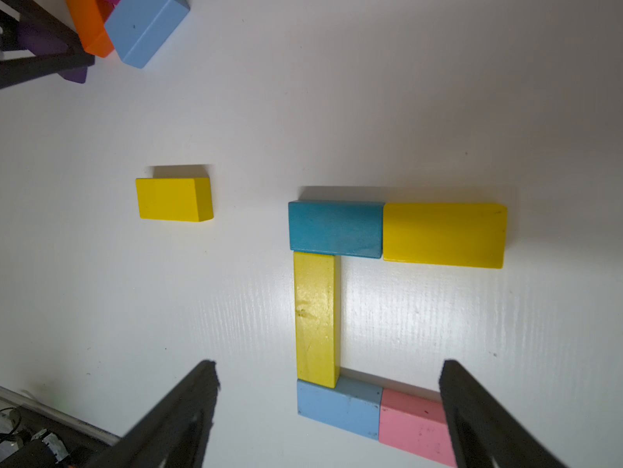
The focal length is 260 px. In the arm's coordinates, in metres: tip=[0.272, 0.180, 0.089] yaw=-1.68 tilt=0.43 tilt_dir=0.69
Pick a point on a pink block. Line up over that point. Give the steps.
Pink block: at (413, 429)
Spot straight below the gripper: (363, 292)
Error right in the picture ≈ 0.035 m
Error up in the picture ≈ -0.076 m
Picture right, in the arm's axes = (cos(yaw), sin(yaw)) = (cos(-1.68), sin(-1.68)) = (-0.109, -0.994)
Picture up, in the arm's axes = (-sin(yaw), cos(yaw)) = (0.994, -0.109)
Move = error right · picture right + error up · picture up = 0.035 · (-0.109, -0.994) + (-0.076) · (0.994, -0.109) = (-0.079, -0.027) m
New position = tip + move = (0.272, 0.180) + (-0.079, -0.027) = (0.193, 0.153) m
Distance to move = √((-0.079)² + (-0.027)²) = 0.083 m
Lined up to begin with (within 0.02 m)? 0.083 ≥ 0.02, so no
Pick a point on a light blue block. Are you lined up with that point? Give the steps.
Light blue block: at (343, 406)
Spot straight below the gripper: (363, 292)
Error right in the picture ≈ -0.010 m
Error up in the picture ≈ -0.074 m
Picture right, in the arm's axes = (cos(yaw), sin(yaw)) = (cos(-1.68), sin(-1.68)) = (-0.109, -0.994)
Picture up, in the arm's axes = (-sin(yaw), cos(yaw)) = (0.994, -0.109)
Move = error right · picture right + error up · picture up = -0.010 · (-0.109, -0.994) + (-0.074) · (0.994, -0.109) = (-0.072, 0.018) m
New position = tip + move = (0.272, 0.180) + (-0.072, 0.018) = (0.200, 0.198) m
Distance to move = √((-0.072)² + 0.018²) = 0.074 m
Lined up (within 0.02 m)? 0.074 ≥ 0.02, so no
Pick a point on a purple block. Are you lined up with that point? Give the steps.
Purple block: at (39, 43)
Spot straight below the gripper: (363, 292)
Error right in the picture ≈ -0.242 m
Error up in the picture ≈ 0.161 m
Picture right, in the arm's axes = (cos(yaw), sin(yaw)) = (cos(-1.68), sin(-1.68)) = (-0.109, -0.994)
Picture up, in the arm's axes = (-sin(yaw), cos(yaw)) = (0.994, -0.109)
Move = error right · picture right + error up · picture up = -0.242 · (-0.109, -0.994) + 0.161 · (0.994, -0.109) = (0.186, 0.223) m
New position = tip + move = (0.272, 0.180) + (0.186, 0.223) = (0.458, 0.403) m
Distance to move = √(0.186² + 0.223²) = 0.290 m
Lined up (within 0.02 m)? 0.290 ≥ 0.02, so no
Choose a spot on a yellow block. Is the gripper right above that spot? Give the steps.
Yellow block: at (455, 234)
Spot straight below the gripper: (363, 292)
Error right in the picture ≈ 0.049 m
Error up in the picture ≈ 0.043 m
Picture right, in the arm's axes = (cos(yaw), sin(yaw)) = (cos(-1.68), sin(-1.68)) = (-0.109, -0.994)
Picture up, in the arm's axes = (-sin(yaw), cos(yaw)) = (0.994, -0.109)
Move = error right · picture right + error up · picture up = 0.049 · (-0.109, -0.994) + 0.043 · (0.994, -0.109) = (0.037, -0.053) m
New position = tip + move = (0.272, 0.180) + (0.037, -0.053) = (0.309, 0.127) m
Distance to move = √(0.037² + (-0.053)²) = 0.065 m
Lined up (within 0.02 m)? 0.065 ≥ 0.02, so no
